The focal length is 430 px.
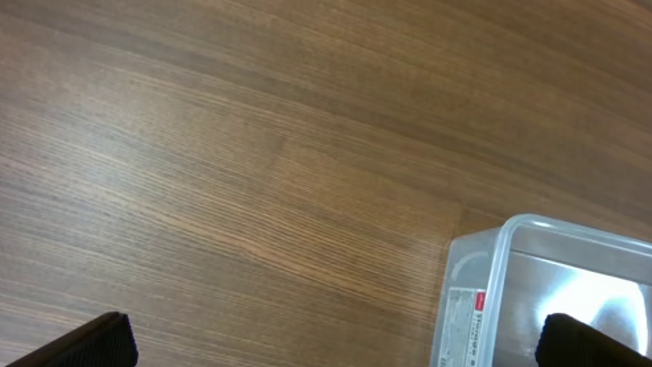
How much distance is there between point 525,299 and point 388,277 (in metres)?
0.12

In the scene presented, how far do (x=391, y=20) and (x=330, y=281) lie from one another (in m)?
0.24

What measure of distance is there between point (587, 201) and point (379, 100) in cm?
21.9

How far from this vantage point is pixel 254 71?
14.13 inches

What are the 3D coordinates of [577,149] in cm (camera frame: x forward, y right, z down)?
(39.9, 24.0, -3.2)

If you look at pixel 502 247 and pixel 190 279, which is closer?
pixel 502 247

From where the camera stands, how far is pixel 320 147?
1.171ft

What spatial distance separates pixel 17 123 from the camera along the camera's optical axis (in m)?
0.32

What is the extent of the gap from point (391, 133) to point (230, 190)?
14.3 cm

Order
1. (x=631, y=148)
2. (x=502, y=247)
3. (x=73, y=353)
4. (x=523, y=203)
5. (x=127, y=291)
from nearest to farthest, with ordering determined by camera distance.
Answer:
(x=73, y=353) → (x=502, y=247) → (x=127, y=291) → (x=523, y=203) → (x=631, y=148)

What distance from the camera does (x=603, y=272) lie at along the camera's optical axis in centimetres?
37.7

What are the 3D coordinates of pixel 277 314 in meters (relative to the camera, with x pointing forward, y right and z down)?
(0.328, -0.037, 0.100)

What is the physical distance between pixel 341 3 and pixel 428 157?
0.16 m

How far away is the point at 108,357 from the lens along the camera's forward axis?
0.287ft

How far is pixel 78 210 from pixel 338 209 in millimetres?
194

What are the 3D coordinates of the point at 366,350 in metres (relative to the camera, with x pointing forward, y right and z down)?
(0.335, 0.032, 0.131)

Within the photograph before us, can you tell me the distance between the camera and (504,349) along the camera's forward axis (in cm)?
35.3

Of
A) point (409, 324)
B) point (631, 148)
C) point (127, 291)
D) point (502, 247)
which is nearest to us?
point (502, 247)

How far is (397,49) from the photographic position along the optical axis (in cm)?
38.5

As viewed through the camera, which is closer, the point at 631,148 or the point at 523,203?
the point at 523,203

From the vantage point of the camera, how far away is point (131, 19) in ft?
1.15

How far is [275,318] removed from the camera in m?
0.33
